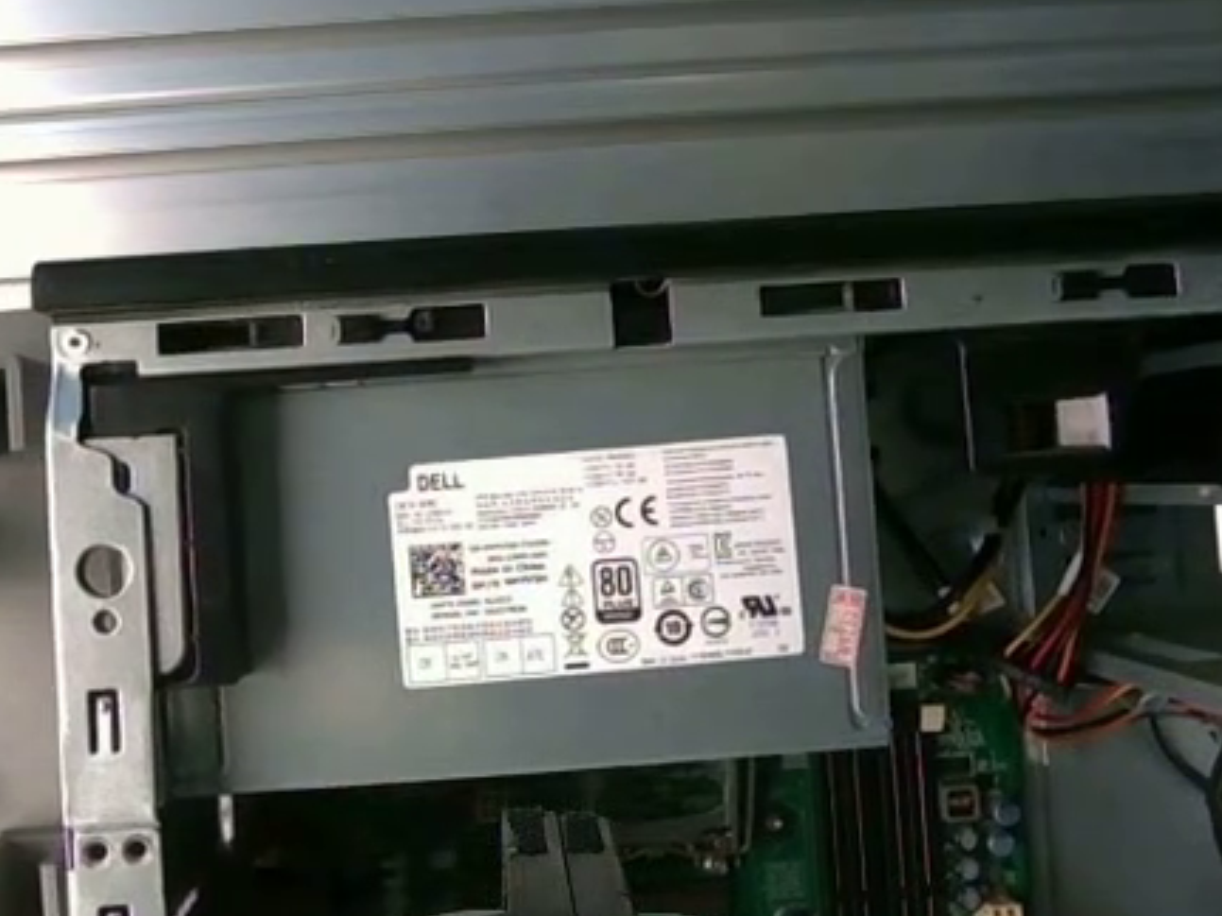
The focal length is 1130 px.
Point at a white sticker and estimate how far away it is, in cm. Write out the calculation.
Location: (619, 557)
Opposite edges: (394, 579), (795, 544)
Span in the image = √((795 - 394)² + (579 - 544)²) = 403 px
Real span ≈ 7.7 cm
Depth = focal length · real span / span in the image = 1130 · 7.7 / 403 = 21.6 cm
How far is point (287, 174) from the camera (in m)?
0.377
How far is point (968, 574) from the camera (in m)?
0.307
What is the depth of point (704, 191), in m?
0.379
